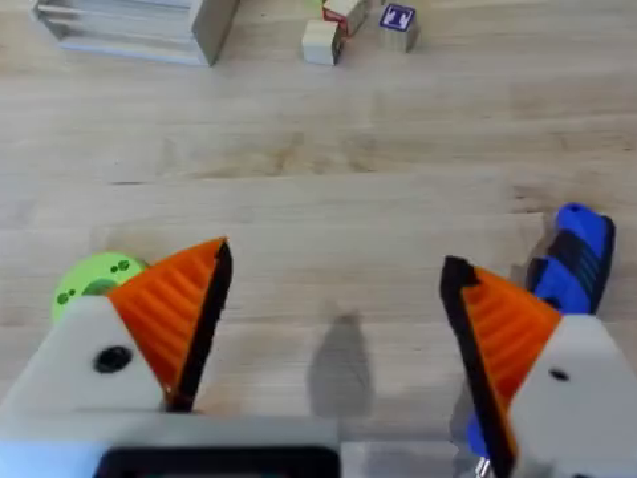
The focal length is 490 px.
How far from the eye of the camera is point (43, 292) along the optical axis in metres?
0.445

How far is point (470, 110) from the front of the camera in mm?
447

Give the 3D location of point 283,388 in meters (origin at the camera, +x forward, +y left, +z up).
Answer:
(0.390, 0.028, -0.119)

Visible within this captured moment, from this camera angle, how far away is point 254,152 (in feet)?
1.521

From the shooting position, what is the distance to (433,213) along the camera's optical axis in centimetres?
42.0

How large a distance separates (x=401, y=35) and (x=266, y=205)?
20.6 centimetres

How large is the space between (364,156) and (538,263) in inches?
6.94

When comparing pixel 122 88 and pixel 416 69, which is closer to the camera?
pixel 416 69

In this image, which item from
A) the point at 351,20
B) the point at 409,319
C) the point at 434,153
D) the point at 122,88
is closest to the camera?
the point at 409,319

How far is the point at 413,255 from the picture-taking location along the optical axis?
41.0 centimetres

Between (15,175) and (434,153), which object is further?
(15,175)

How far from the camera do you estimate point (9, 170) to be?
49.5cm

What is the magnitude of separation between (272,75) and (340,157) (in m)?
0.119

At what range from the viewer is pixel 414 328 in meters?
0.391

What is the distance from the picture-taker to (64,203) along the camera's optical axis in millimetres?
473

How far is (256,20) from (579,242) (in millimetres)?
385

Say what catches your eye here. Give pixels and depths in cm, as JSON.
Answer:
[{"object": "blue screwdriver", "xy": [569, 266], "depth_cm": 35.4}]

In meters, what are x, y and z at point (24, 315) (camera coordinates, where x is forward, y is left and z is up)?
(0.441, 0.262, -0.068)
